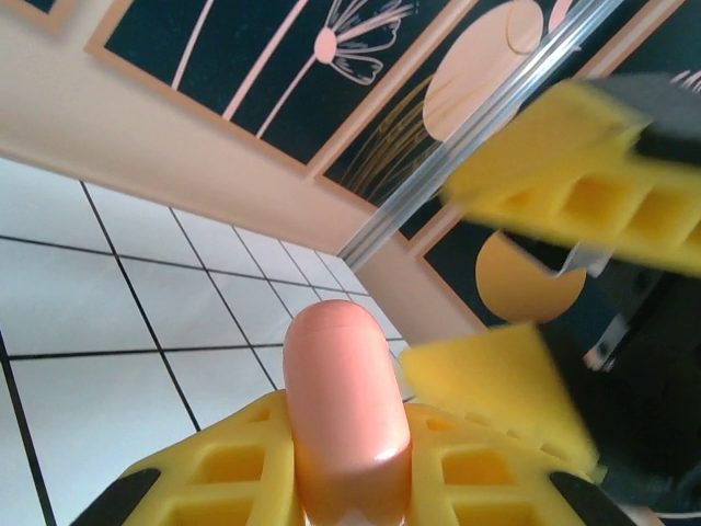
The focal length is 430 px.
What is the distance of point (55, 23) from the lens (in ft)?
1.100

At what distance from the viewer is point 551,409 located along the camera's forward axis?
0.449 ft

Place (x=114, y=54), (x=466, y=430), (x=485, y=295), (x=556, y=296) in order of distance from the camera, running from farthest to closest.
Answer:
1. (x=485, y=295)
2. (x=556, y=296)
3. (x=114, y=54)
4. (x=466, y=430)

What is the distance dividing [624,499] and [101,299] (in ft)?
1.071

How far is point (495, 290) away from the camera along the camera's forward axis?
76.2cm

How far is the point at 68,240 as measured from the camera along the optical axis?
1.097 ft

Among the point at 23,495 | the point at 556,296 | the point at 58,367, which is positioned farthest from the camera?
the point at 556,296

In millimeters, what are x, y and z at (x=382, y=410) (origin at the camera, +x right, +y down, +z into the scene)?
(6, 24, 71)

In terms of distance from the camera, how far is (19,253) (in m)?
0.292

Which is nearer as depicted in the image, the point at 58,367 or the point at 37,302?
the point at 58,367

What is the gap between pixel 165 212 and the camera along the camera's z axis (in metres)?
0.475

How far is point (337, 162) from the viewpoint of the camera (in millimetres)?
669

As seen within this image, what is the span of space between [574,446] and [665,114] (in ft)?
0.308

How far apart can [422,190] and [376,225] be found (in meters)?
0.112

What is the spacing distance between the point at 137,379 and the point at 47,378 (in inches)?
2.14

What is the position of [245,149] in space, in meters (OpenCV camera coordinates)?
(-0.128, -0.145, 0.542)

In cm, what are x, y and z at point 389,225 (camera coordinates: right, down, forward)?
(8.1, -8.0, 86.0)

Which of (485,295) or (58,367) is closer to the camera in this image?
(58,367)

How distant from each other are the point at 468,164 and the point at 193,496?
0.288 feet

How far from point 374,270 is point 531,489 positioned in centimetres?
81.9

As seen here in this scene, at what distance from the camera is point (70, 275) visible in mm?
310

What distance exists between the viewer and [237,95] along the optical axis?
1.571ft

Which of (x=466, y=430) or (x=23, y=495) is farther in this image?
(x=23, y=495)
